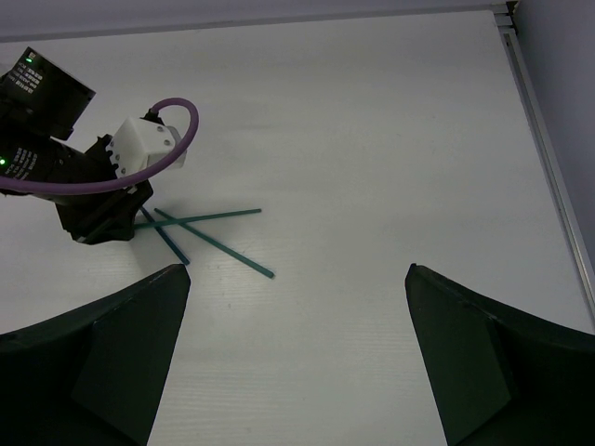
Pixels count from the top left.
> Tell me the along-axis distance from the gripper's tips to the teal stick located at (197, 232).
21.3 cm.
> Left or right: where is the teal stick located at (197, 232) relative to the jaws?
Left.
